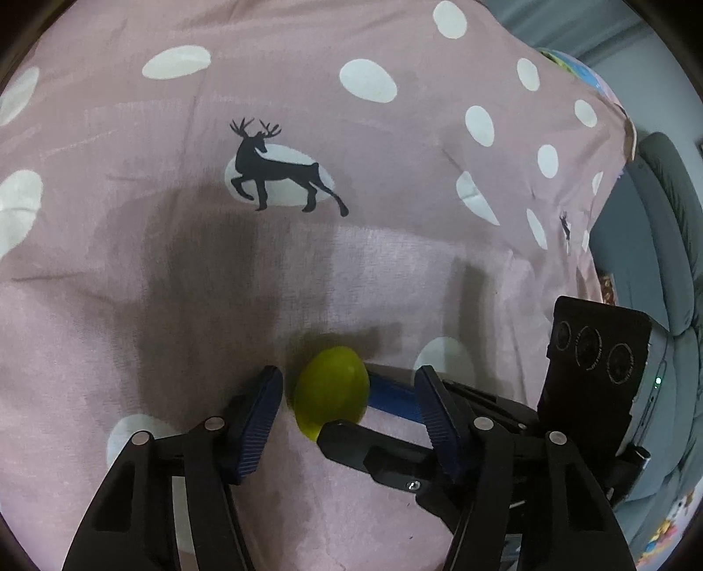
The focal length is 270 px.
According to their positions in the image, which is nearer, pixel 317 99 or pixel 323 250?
pixel 323 250

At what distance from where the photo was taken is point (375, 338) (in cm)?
15.9

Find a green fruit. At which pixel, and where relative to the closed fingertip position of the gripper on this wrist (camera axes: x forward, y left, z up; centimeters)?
(331, 391), offset (-2.1, 0.7, -0.4)

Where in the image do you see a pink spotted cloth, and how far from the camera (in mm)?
[396,272], 157 mm

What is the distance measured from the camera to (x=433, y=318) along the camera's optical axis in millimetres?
184

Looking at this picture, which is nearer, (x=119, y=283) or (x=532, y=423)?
(x=119, y=283)

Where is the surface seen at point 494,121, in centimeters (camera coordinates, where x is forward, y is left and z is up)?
(32.0, -23.6, 29.1)

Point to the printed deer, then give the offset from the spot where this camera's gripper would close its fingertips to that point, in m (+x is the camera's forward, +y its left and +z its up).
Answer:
(281, 171), offset (0.022, 0.042, 0.115)

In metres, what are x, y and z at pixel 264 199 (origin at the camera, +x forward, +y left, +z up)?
(0.129, 0.044, 0.052)

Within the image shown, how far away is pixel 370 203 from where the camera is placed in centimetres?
16.8

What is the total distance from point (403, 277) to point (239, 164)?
0.125m

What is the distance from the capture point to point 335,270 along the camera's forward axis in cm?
13.7

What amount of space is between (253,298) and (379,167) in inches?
6.00

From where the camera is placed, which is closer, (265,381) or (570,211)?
(265,381)

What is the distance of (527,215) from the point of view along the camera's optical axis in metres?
0.339

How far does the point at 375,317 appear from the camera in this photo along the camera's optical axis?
15.9 centimetres

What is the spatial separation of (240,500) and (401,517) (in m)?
0.109

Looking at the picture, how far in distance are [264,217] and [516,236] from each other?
1.024 ft

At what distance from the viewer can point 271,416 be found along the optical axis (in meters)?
0.097

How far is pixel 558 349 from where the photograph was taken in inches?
4.82
